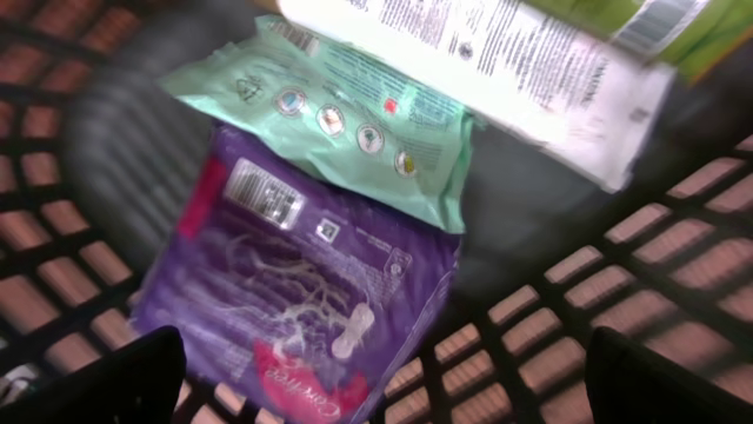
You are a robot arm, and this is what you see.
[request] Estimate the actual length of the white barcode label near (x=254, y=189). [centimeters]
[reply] About 3.4 centimeters.
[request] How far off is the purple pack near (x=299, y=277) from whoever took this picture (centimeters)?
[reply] Depth: 17.4 centimeters.
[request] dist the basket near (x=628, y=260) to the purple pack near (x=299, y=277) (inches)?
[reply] Roughly 6.0 inches in a straight line.
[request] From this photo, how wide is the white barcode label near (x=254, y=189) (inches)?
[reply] That'd be about 0.7 inches.
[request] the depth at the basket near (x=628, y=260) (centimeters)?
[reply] I'd estimate 17.7 centimeters.
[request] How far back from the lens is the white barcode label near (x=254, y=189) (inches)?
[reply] Depth: 6.6 inches.
